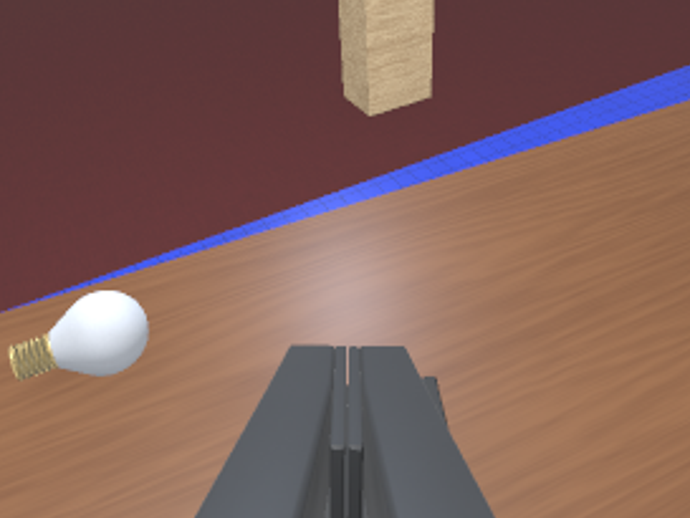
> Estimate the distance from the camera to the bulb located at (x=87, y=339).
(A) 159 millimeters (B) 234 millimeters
B
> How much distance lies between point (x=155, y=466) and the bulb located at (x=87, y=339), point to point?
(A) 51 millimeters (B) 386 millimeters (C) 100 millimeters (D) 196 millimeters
A
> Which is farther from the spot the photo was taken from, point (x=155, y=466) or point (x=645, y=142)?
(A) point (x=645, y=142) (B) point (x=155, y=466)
A
